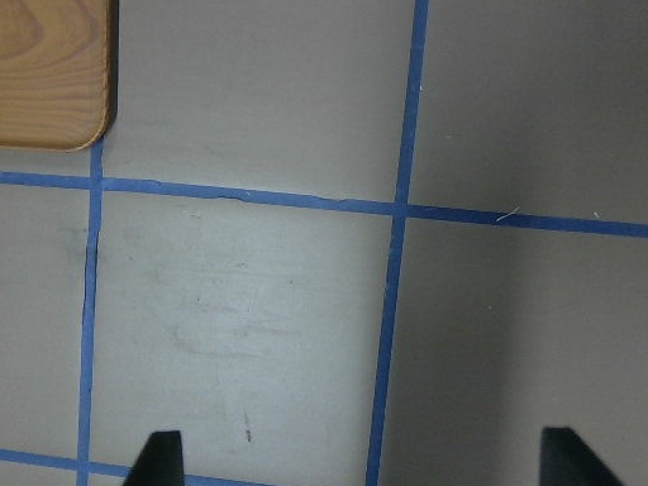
In the real scene, pixel (x=491, y=311) and pixel (x=446, y=241) are separated by 7 cm, point to point.
In the real scene, pixel (x=234, y=211) and pixel (x=32, y=90) are separated by 18 cm, point to point.
In the real scene, pixel (x=61, y=72) and pixel (x=605, y=174) are separated by 42 cm, point to point.
